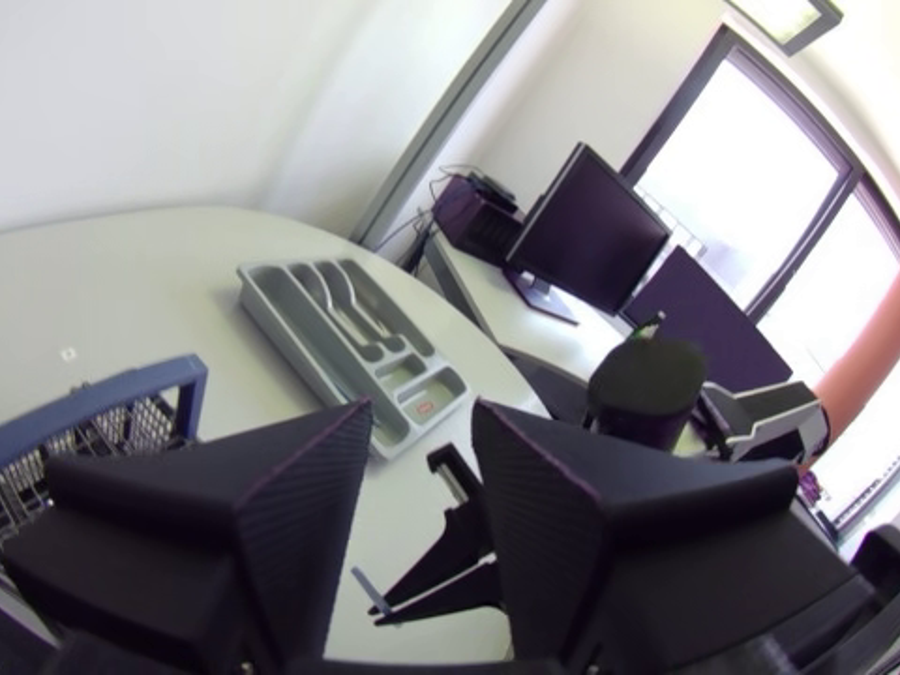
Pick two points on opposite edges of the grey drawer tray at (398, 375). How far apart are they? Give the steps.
Physical span ≈ 35.4 cm
Edges: (278, 263), (427, 429)
Apparent span = √((427 − 278)² + (429 − 263)²) = 223 px
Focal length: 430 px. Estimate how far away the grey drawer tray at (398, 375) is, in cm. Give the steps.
Distance = focal length × physical span ÷ apparent span = 430 × 35.4 ÷ 223 = 68.3 cm
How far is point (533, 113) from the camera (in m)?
2.07
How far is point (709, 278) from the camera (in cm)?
149.8
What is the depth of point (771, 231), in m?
1.79
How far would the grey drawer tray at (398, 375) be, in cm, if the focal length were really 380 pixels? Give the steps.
Distance = focal length × physical span ÷ apparent span = 380 × 35.4 ÷ 223 = 60.3 cm
